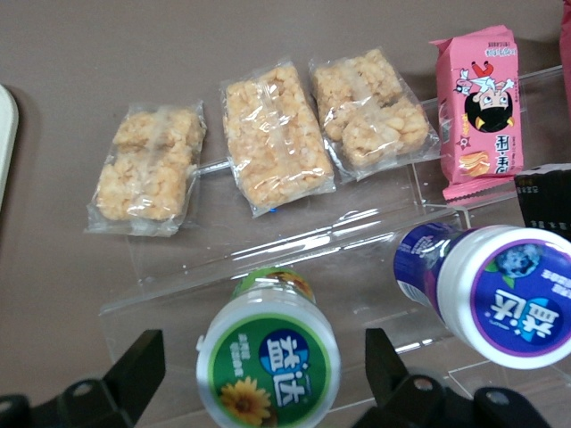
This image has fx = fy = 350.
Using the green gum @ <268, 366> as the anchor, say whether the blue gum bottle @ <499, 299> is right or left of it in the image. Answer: right
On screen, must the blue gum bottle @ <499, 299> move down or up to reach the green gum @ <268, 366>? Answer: down
